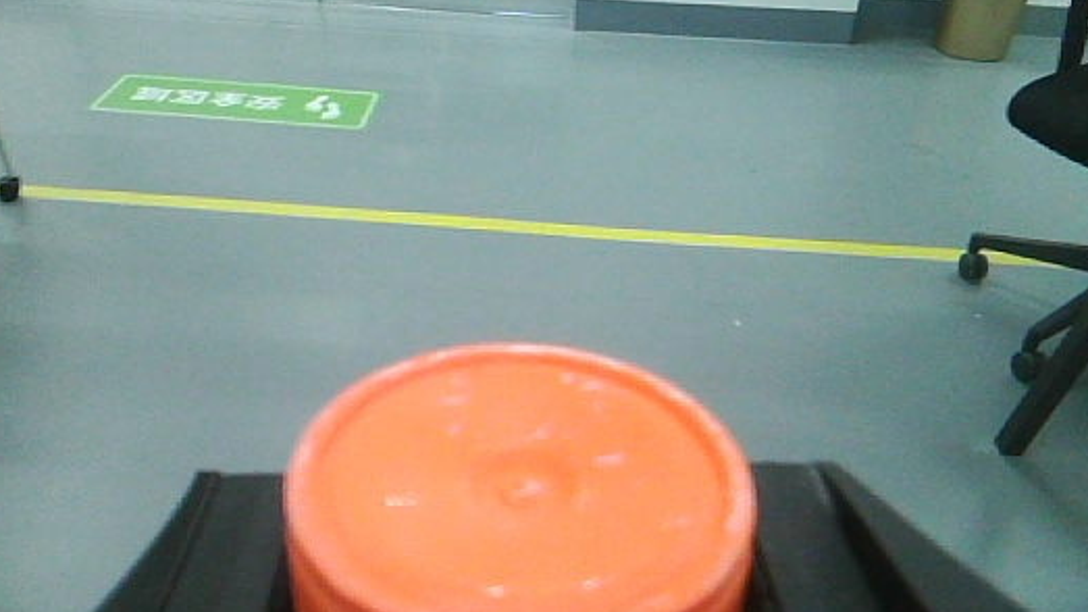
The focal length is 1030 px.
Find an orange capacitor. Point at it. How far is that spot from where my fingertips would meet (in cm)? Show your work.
Where the fingertips would meet: pixel (506, 509), depth ~ 12.0 cm
Orange capacitor: pixel (521, 521), depth ~ 8.9 cm
Ahead = object depth - fingertip depth = 8.9 - 12.0 = -3.1 cm
Right of the fingertips ~ 0.1 cm
Down from the fingertips ~ -0.7 cm
Total distance = sqrt(ahead**2 + right**2 + down**2) = sqrt((-3.1)**2 + 0.1**2 + (-0.7)**2) = 3.2 cm
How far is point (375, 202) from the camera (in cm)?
243.0
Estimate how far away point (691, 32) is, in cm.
357.9
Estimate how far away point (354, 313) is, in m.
2.008
